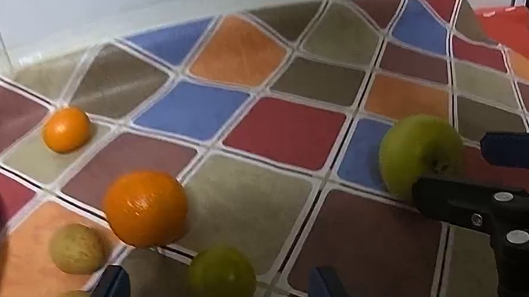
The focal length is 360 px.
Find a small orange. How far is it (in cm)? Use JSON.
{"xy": [145, 203], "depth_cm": 15.8}
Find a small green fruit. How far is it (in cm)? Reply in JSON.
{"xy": [420, 144], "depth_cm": 15.6}
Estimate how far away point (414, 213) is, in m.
0.177
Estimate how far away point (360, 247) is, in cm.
16.6
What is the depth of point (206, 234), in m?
0.183
